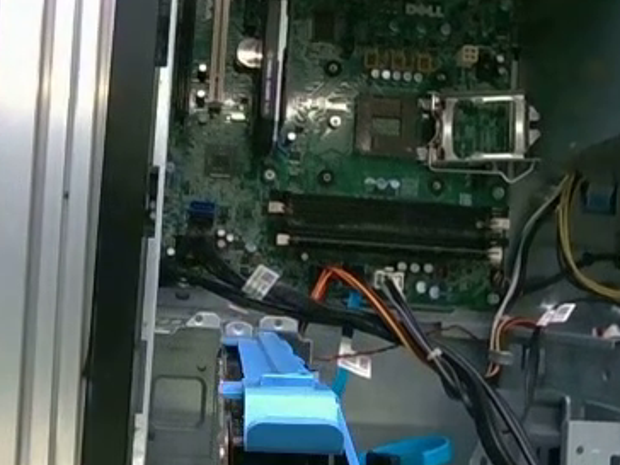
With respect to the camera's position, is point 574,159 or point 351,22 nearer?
point 574,159

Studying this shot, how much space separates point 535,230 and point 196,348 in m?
0.241

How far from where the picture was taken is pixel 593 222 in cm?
49.8

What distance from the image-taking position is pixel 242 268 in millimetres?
445

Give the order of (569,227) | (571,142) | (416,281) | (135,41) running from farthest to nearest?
(569,227) > (416,281) > (571,142) > (135,41)

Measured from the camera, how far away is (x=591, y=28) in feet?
1.342

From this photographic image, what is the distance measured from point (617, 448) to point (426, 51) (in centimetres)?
27.9

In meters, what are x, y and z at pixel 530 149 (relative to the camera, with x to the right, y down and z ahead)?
(0.141, -0.054, 0.456)

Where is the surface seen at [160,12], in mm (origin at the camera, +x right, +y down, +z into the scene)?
(-66, -97, 296)

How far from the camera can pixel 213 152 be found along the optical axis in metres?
0.449

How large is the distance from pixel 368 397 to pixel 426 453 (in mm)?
185

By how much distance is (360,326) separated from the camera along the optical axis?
0.401 meters

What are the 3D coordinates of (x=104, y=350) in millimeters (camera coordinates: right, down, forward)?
(-86, 50, 276)

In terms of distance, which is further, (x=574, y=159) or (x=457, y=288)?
(x=457, y=288)

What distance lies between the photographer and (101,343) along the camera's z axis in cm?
27.6

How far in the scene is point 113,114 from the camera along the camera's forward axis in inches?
11.20

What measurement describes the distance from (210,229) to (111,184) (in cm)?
16.2

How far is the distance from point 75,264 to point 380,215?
0.682 feet

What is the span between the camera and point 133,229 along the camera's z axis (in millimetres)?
283

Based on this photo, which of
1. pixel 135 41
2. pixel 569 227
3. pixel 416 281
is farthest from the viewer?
pixel 569 227

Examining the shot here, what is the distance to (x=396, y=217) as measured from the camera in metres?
0.457

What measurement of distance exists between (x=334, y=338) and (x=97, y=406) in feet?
0.555

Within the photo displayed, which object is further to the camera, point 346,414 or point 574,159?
point 346,414
